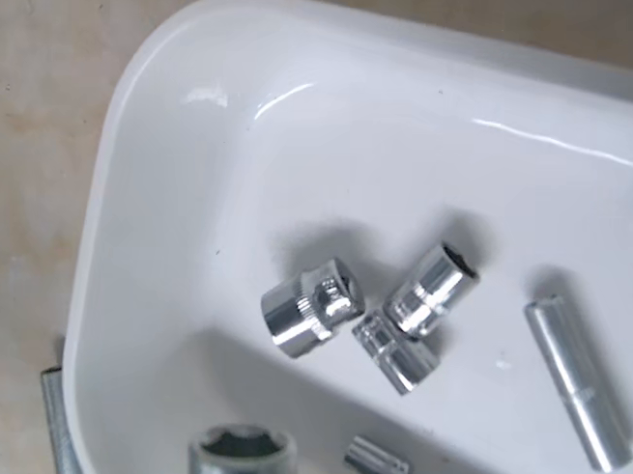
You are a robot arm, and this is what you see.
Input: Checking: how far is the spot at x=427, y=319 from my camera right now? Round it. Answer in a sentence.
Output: I'd estimate 8 inches.
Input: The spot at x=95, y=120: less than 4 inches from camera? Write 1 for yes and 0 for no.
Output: 0
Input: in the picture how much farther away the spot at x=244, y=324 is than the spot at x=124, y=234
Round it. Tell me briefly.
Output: Close to 2 inches.
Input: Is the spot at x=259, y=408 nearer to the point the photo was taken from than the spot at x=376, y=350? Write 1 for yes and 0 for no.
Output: 0
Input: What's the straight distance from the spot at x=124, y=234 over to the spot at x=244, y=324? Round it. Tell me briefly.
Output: Looks like 3 inches.
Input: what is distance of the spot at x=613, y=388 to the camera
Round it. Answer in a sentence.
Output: The spot at x=613, y=388 sits about 8 inches away.
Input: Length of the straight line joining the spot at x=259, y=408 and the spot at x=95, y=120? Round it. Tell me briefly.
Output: Estimated: 5 inches.
